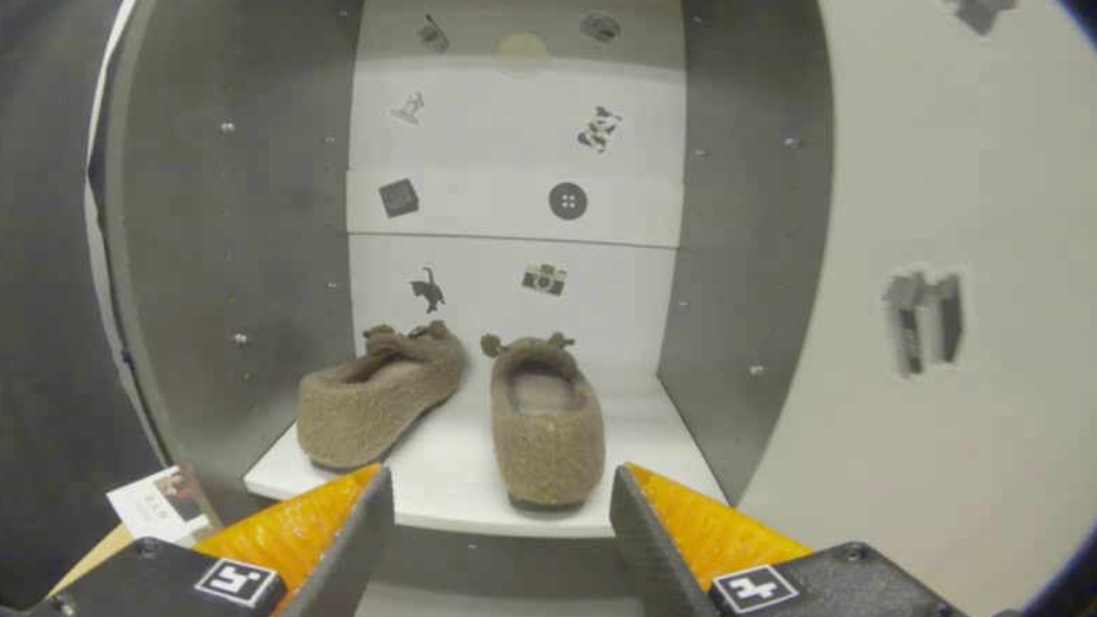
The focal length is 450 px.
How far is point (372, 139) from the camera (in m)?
0.42
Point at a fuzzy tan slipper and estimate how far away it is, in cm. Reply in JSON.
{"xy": [549, 444], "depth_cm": 22.6}
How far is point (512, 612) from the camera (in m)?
0.33
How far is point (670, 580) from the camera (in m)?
0.08
